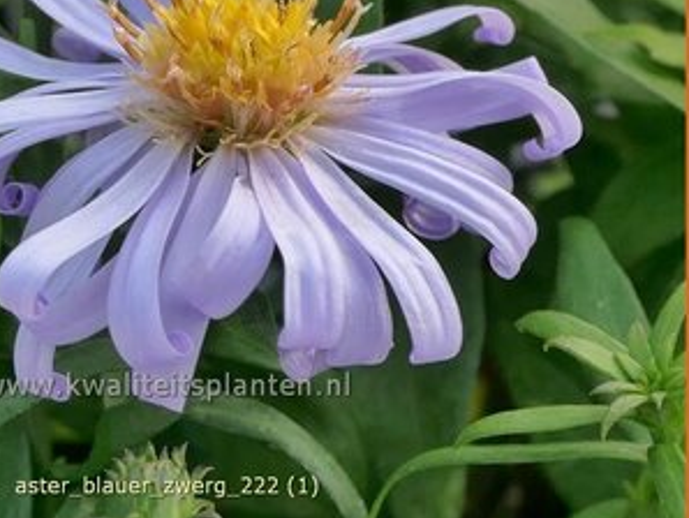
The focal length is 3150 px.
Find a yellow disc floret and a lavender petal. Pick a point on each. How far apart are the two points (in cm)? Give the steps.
Yellow disc floret: pixel (236, 49), depth ≈ 18.3 cm
Lavender petal: pixel (468, 102), depth ≈ 18.2 cm
Gap across the image ≈ 1.4 cm
Depth gap = 18.3 − 18.2 = 0.1 cm
Straight-line distance = √(gap across the image² + depth gap²) = √(1.4² + 0.1²) = 1.4 cm
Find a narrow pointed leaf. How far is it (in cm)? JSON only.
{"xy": [512, 459], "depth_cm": 17.8}
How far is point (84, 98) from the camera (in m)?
0.18
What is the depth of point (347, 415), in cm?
20.1
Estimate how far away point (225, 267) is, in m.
0.17
